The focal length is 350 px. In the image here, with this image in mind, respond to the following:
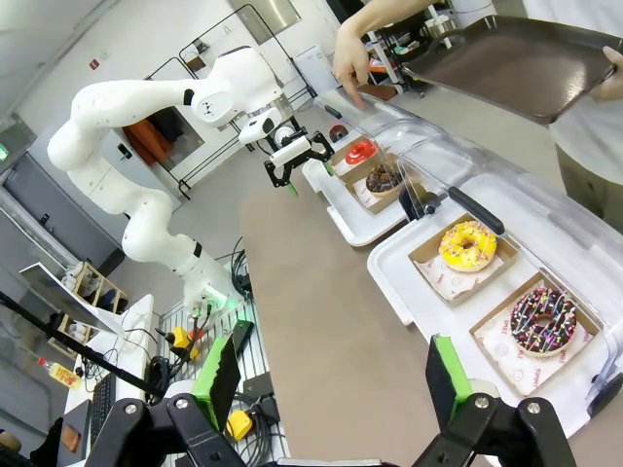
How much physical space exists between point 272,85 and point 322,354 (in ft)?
1.655

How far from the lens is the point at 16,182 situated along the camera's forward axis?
3278 millimetres

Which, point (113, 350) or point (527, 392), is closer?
point (527, 392)

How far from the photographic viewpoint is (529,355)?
1.262 ft

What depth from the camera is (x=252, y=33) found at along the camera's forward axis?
11.863ft

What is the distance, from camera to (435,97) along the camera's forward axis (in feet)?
9.025

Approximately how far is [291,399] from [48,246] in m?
4.343

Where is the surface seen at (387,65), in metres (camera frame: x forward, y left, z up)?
(2.948, -0.704, 1.626)

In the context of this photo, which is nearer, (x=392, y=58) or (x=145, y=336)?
(x=145, y=336)

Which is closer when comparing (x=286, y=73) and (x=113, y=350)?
(x=113, y=350)

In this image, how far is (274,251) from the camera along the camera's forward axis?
0.874m

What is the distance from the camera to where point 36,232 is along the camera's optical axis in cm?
336.4

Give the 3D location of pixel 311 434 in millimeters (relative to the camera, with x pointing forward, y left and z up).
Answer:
(492, 0, -302)

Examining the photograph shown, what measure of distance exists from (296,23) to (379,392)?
4.279m

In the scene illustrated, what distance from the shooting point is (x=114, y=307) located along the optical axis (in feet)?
9.836

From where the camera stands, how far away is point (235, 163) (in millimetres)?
4000

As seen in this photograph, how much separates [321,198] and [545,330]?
0.647 m
